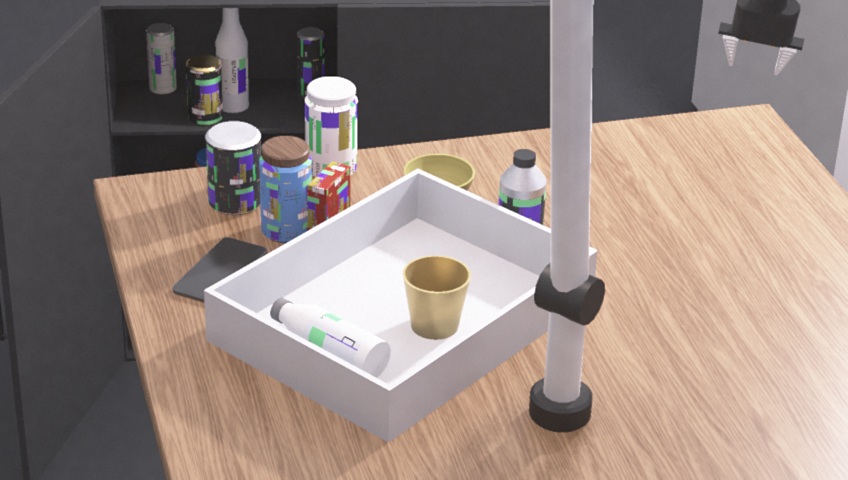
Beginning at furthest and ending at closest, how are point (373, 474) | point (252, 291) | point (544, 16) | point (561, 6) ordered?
point (544, 16) → point (252, 291) → point (373, 474) → point (561, 6)

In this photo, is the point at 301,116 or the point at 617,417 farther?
the point at 301,116

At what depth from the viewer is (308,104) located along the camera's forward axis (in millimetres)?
2670

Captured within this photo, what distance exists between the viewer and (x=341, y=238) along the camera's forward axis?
2.516 m

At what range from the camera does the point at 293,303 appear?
245.5 cm

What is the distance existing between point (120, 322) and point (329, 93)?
1.344m

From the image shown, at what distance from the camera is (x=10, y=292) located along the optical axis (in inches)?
131.49

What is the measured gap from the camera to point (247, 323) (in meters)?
2.315

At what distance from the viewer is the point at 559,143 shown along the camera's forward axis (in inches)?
80.19

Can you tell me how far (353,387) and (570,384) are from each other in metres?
0.251

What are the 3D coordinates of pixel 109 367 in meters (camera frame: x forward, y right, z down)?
(3.846, -0.627, 0.254)

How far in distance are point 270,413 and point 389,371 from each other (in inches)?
6.38

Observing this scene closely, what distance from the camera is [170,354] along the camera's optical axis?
2360 millimetres

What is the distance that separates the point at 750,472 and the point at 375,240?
63.7 centimetres

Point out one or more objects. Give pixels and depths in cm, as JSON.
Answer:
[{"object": "phone", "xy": [217, 266], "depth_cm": 251.3}, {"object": "cup", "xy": [435, 295], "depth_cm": 234.6}]

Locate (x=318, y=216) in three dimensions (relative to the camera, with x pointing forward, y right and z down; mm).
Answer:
(2560, -140, -31)

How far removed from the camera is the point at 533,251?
2.513m

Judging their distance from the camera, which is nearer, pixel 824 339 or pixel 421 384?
pixel 421 384
